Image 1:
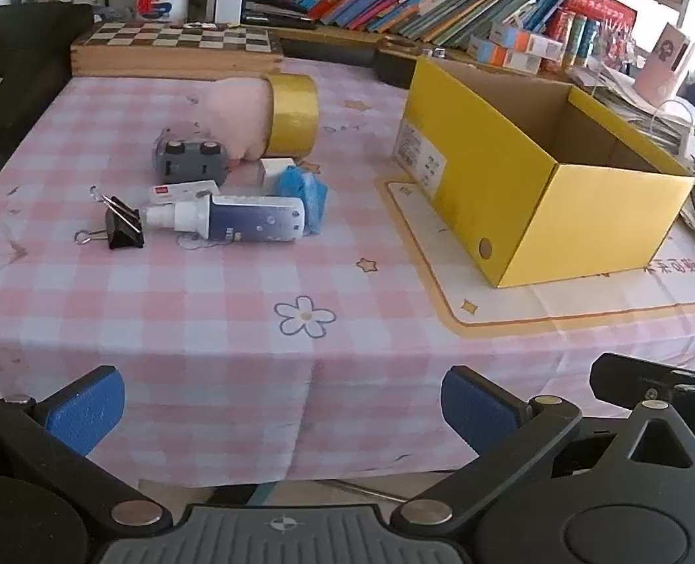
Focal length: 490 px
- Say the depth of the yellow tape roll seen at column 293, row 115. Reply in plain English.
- The camera is 41.4 centimetres from the yellow tape roll seen at column 293, row 115.
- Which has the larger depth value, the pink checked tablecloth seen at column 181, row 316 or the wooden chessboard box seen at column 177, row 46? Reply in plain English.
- The wooden chessboard box, it's more distant.
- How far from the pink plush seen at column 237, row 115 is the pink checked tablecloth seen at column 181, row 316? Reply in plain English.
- It comes to 20.0 centimetres.
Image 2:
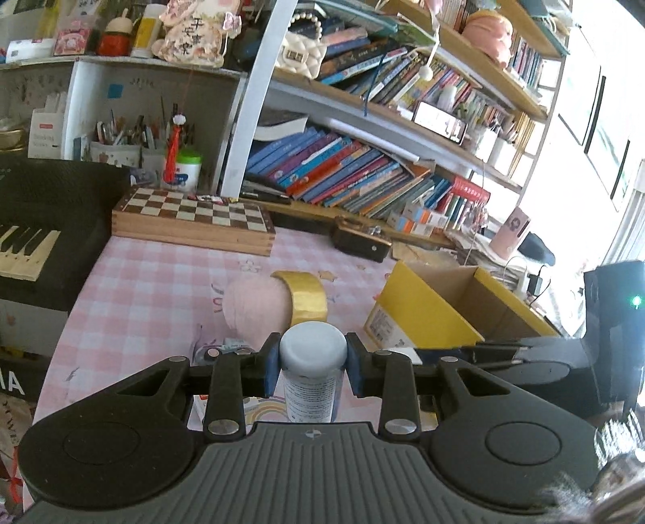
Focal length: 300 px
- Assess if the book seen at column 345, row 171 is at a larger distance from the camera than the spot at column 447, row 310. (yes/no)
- Yes.
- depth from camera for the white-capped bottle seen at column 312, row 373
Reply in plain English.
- About 11.8 centimetres.
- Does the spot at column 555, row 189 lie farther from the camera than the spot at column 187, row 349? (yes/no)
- Yes.
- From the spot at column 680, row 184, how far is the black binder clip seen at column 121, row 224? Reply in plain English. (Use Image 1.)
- They're about 49.2 centimetres apart.
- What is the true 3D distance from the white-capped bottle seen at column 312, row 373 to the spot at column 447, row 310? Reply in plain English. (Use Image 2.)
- Approximately 24.7 centimetres.
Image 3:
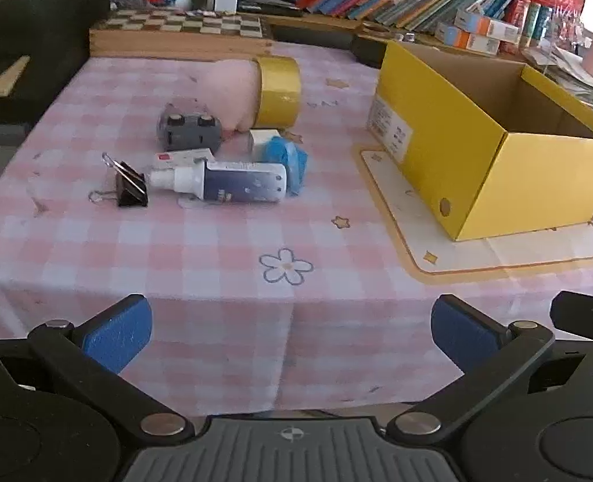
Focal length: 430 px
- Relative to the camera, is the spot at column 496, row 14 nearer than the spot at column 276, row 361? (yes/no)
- No.
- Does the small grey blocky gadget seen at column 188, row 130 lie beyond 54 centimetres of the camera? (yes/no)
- No.
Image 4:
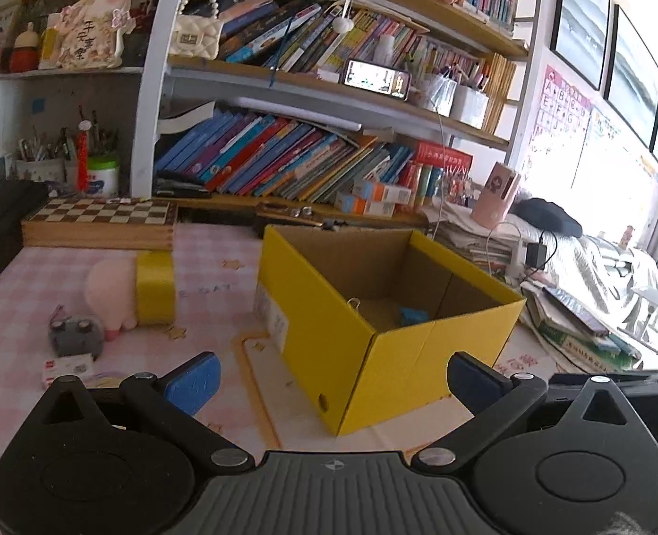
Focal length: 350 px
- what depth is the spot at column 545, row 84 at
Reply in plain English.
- It's 117.9 centimetres away.
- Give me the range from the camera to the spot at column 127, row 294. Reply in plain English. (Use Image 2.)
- The camera is 32.9 centimetres from the spot at column 127, row 294.
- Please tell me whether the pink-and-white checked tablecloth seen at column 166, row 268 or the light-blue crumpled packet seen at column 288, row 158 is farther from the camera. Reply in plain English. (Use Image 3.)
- That's the light-blue crumpled packet.
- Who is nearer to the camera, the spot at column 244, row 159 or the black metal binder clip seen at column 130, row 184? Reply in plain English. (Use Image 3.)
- The nearer one is the black metal binder clip seen at column 130, row 184.
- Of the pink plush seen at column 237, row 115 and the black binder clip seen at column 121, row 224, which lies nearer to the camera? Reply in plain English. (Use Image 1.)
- The black binder clip sits closer.
